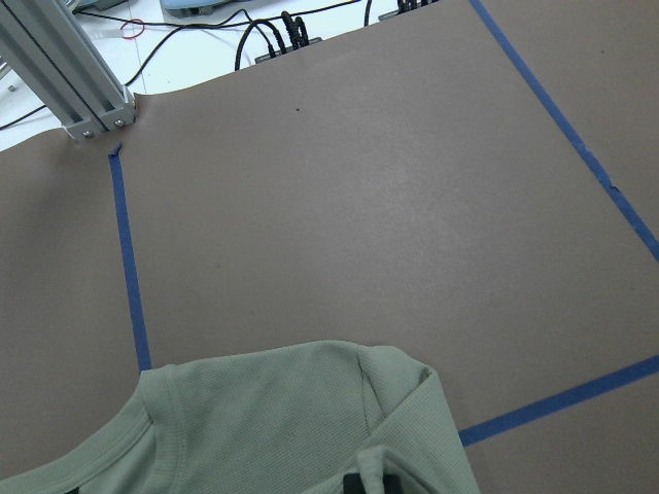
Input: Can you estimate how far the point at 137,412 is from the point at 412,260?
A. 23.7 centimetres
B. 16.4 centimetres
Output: A.
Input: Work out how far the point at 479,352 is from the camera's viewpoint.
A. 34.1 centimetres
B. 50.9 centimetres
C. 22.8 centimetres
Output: A.
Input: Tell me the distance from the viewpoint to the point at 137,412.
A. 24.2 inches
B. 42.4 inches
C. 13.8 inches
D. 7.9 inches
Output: C.
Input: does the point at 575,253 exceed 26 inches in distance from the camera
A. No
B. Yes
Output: A.
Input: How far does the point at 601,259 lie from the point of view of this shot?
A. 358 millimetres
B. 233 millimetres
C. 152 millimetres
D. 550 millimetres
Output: A.
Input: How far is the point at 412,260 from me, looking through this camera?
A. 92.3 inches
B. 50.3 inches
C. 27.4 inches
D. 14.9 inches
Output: D.
